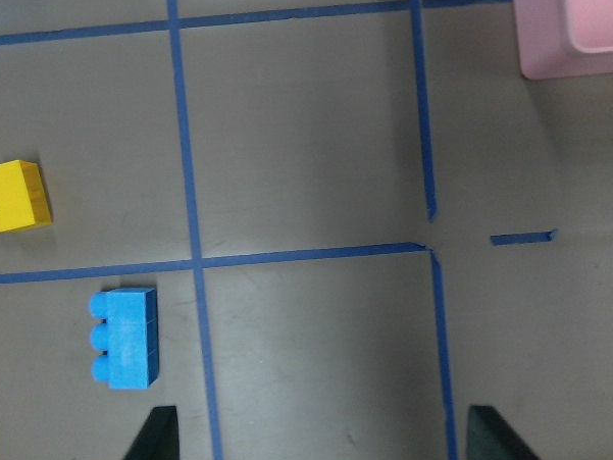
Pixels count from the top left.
The forward offset of the yellow block from the gripper's fingertips along the gripper's axis is 29.7 centimetres.
The lateral and vertical move bringing the gripper in line with the yellow block is 27.8 centimetres left and 8.0 centimetres up.
